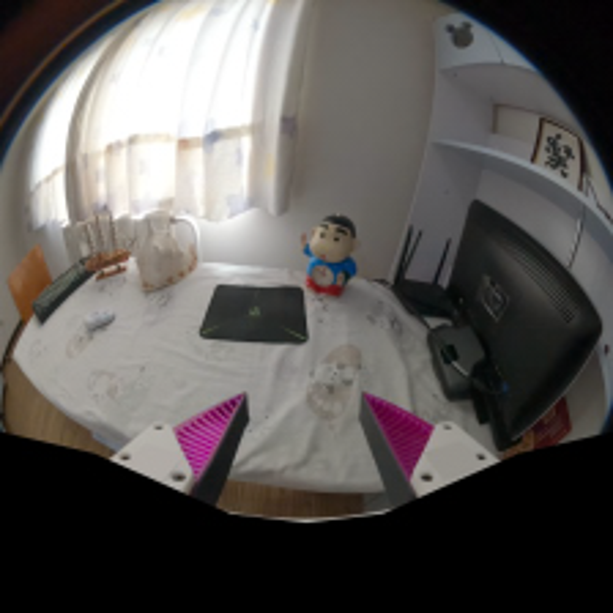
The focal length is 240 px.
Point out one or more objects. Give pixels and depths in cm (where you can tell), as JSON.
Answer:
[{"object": "mouse", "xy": [99, 321]}, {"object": "white cloth-covered table", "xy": [165, 384], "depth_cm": 39.3}, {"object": "dark monitor", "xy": [521, 316]}, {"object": "black router", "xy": [425, 296], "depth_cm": 71.2}, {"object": "clear bag", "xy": [165, 247]}]

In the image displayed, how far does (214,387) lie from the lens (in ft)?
1.366

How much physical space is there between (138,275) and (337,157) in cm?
79.8

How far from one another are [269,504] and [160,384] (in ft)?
2.768

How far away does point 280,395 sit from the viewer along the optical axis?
0.429 metres

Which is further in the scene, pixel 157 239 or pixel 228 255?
pixel 228 255

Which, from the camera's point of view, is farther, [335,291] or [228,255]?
[228,255]

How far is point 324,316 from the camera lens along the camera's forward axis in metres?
0.620

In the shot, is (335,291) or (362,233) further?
(362,233)

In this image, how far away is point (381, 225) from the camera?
893 millimetres

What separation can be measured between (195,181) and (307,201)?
1.401 ft

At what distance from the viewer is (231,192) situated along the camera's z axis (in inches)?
27.93

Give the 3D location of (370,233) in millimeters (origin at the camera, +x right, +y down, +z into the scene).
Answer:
(260, -290, 920)

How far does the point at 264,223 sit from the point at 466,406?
0.928 meters

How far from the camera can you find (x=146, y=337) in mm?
464

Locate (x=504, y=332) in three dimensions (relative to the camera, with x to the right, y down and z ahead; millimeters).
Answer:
(396, 54, 349)

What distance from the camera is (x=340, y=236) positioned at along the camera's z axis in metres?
0.568

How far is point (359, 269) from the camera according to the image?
3.379 feet
